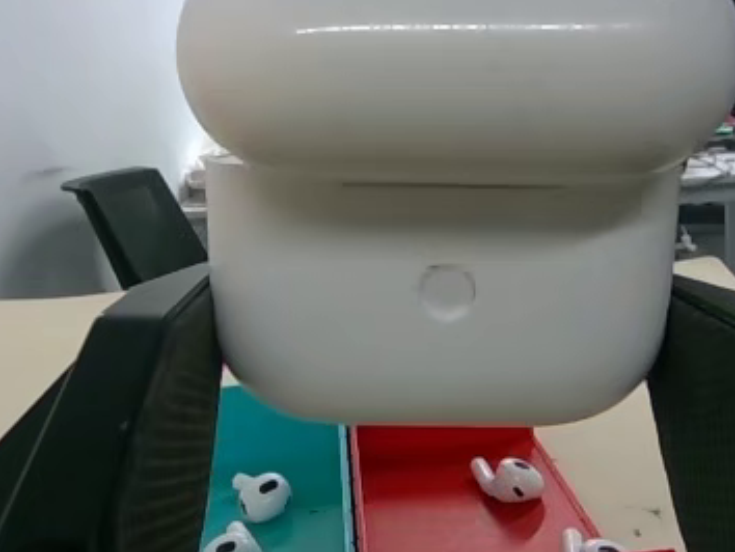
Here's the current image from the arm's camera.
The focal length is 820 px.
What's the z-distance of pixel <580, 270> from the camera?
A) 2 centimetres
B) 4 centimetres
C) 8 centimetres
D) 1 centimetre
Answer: C)
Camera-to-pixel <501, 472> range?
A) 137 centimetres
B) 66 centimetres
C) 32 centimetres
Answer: C)
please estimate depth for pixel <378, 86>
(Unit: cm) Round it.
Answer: 7 centimetres
